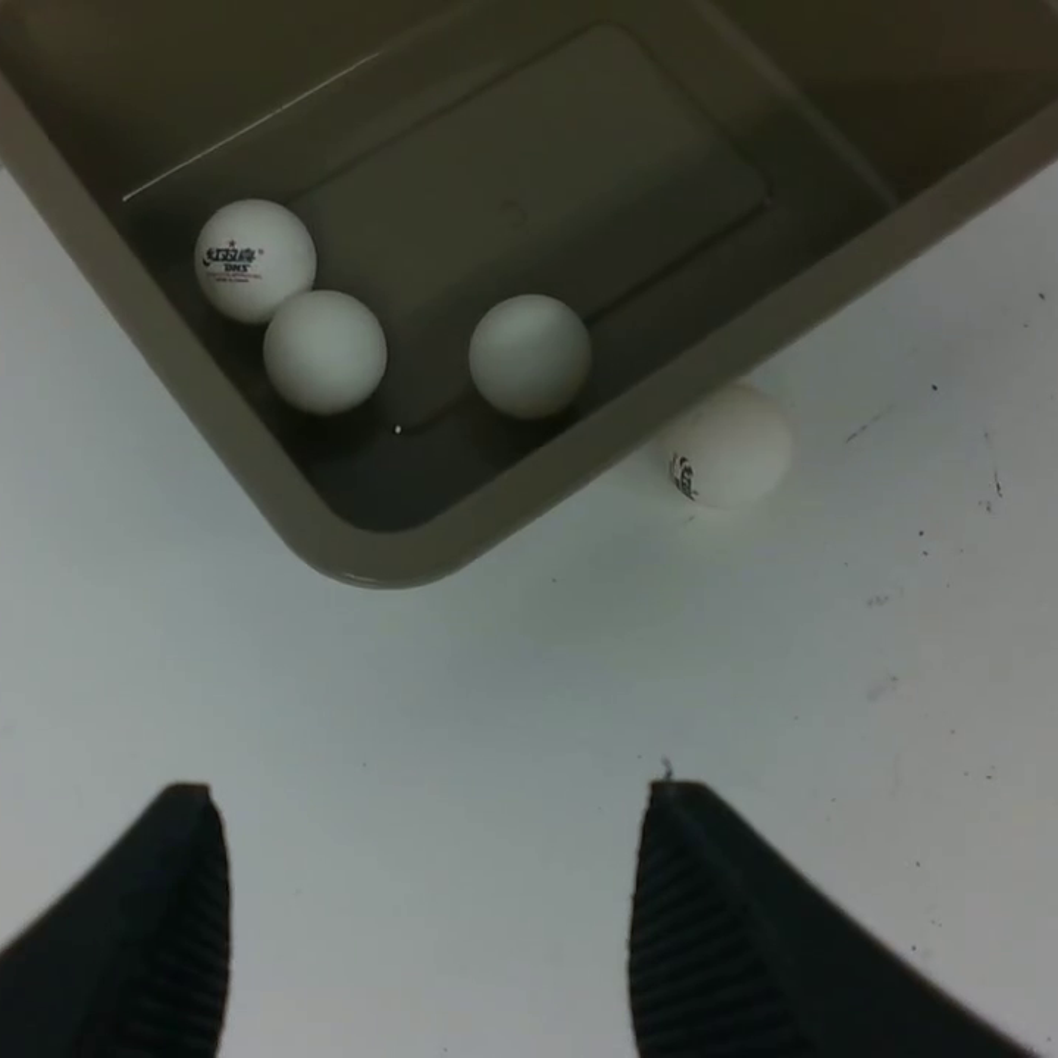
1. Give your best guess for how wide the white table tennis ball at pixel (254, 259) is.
3.9 cm.
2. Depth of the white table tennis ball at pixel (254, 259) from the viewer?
42.6 cm.
